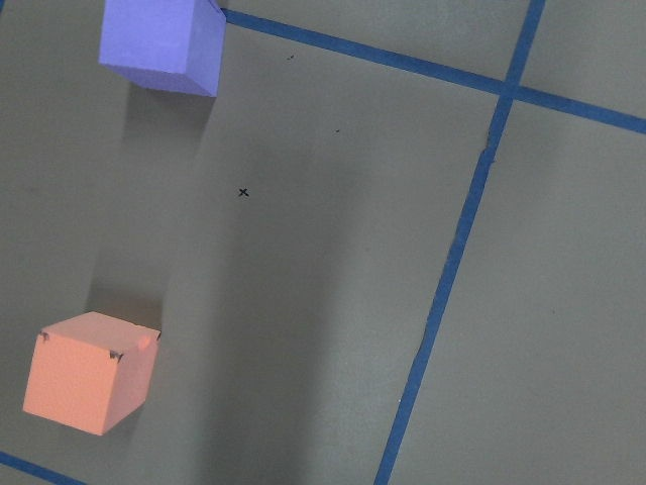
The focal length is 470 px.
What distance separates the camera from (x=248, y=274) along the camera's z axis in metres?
0.361

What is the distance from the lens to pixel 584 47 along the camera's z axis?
329 mm

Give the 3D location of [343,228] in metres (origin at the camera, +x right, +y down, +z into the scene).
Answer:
(0.016, -0.009, 0.352)

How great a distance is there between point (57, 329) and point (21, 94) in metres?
0.193

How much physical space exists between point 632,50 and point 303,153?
244mm

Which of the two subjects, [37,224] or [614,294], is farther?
[37,224]

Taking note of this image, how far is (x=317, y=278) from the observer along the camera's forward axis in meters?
0.356

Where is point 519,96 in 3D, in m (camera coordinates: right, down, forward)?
(0.141, -0.104, 0.335)

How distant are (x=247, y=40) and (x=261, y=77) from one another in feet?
0.096

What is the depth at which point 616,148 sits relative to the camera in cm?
33.1

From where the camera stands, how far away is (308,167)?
0.352m

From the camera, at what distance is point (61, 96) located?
36.6 cm

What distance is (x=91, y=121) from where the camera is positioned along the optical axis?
0.365m

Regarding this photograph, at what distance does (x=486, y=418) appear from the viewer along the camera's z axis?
0.351 meters

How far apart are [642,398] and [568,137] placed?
7.82 inches

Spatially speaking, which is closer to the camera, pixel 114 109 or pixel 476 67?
pixel 476 67

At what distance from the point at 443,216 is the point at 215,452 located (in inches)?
10.14

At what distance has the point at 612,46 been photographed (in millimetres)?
327

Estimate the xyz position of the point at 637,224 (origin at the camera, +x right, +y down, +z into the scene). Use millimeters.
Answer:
(225, -11, 333)

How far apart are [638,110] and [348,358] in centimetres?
27.5
